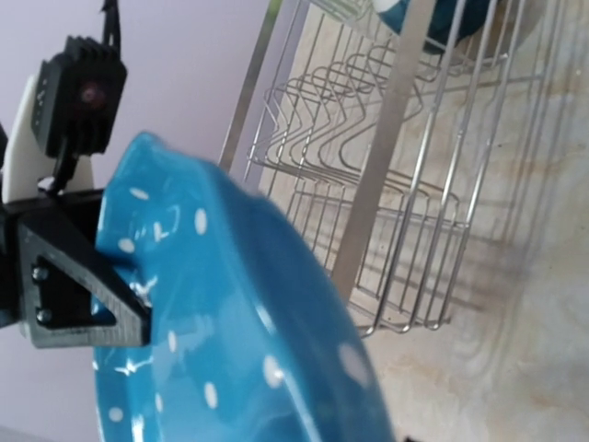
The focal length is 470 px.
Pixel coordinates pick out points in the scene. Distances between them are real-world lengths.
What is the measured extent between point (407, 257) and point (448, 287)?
0.203 feet

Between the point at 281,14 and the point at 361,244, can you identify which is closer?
the point at 361,244

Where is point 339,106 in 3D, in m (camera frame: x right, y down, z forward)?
(0.057, -0.132, 0.529)

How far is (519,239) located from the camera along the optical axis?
0.258 meters

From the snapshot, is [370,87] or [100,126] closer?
[100,126]

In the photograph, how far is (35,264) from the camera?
0.193 metres

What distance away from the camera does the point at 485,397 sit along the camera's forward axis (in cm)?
24.8

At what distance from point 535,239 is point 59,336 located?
9.92 inches

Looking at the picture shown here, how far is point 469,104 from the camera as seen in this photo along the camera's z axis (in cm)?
26.1

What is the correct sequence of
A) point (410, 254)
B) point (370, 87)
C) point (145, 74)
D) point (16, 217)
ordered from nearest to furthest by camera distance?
point (16, 217)
point (410, 254)
point (370, 87)
point (145, 74)

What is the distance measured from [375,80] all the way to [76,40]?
28.6cm

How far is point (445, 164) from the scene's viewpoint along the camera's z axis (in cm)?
33.6

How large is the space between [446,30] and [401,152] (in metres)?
0.122

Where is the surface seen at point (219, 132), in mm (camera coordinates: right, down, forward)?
(-114, -145, 750)

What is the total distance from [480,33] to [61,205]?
312 mm

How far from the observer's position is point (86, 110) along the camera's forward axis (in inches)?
7.94

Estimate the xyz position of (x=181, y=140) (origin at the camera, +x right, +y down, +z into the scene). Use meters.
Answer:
(-0.172, -0.129, 0.731)

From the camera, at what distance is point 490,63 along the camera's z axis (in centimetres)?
31.5

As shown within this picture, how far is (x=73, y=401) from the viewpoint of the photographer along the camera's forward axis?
76.2 centimetres

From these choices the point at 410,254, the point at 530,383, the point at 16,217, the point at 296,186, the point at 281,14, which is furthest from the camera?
the point at 281,14

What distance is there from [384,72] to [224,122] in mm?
356

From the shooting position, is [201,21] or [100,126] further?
[201,21]

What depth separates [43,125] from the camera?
196 mm
